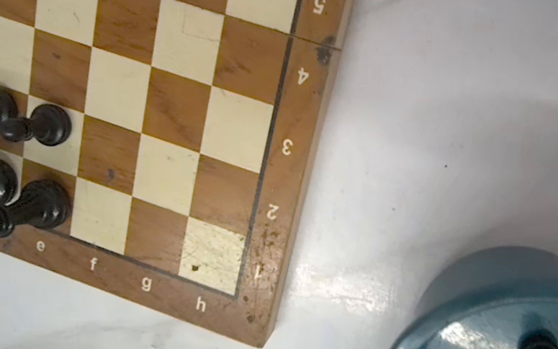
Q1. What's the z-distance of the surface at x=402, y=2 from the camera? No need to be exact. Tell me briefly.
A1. About 18 cm.

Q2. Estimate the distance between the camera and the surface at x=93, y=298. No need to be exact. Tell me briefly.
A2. The surface at x=93, y=298 sits about 25 cm away.

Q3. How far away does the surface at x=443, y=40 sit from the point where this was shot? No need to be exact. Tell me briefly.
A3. 17 cm or so.

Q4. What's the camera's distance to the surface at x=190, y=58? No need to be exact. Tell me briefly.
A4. That's 19 cm.

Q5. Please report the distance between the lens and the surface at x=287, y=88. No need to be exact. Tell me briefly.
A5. It's 18 cm away.

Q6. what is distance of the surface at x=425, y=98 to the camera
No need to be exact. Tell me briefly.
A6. I'd estimate 18 cm.

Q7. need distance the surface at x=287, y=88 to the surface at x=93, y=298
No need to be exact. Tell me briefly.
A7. ~14 cm

